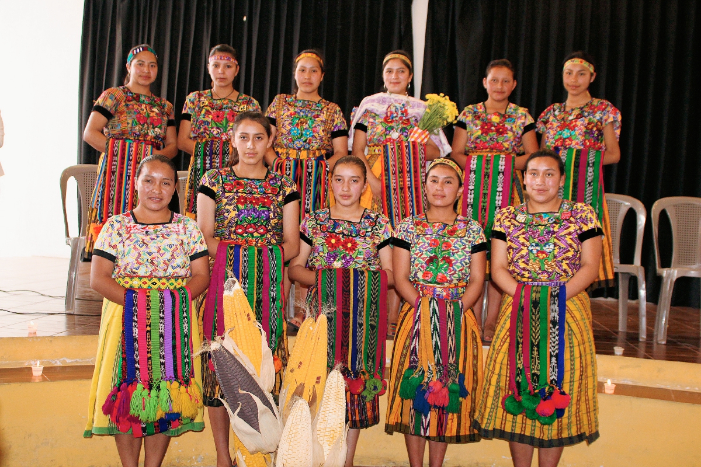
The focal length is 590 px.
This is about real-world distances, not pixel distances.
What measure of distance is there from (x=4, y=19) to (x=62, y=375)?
5432 mm

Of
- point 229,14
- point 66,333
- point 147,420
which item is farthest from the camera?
point 229,14

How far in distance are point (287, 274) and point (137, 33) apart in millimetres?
4267

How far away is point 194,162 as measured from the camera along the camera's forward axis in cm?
333

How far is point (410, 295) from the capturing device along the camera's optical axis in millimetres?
2498

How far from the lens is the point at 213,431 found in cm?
246

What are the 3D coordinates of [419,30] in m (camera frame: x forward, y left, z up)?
(5.37, -0.63, 1.86)

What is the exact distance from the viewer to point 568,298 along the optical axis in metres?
2.40

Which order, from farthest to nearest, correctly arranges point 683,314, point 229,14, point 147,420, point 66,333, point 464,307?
point 229,14
point 683,314
point 66,333
point 464,307
point 147,420

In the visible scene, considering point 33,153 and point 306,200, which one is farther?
point 33,153

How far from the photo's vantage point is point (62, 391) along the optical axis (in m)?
2.79

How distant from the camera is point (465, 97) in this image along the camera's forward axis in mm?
5117

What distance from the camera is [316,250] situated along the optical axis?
2607mm

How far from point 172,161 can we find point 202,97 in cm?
105

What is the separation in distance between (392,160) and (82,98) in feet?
13.8

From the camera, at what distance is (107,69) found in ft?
19.7

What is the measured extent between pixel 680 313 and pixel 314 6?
414 centimetres

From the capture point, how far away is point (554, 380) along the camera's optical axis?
2.37m

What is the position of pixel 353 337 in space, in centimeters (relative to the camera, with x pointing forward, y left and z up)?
(250, -1, -44)

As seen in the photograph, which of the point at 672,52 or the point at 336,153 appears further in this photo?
the point at 672,52

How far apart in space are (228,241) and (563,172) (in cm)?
148

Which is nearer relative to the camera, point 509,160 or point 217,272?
point 217,272

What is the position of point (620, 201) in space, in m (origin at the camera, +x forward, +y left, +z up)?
(4.17, -1.92, 0.23)
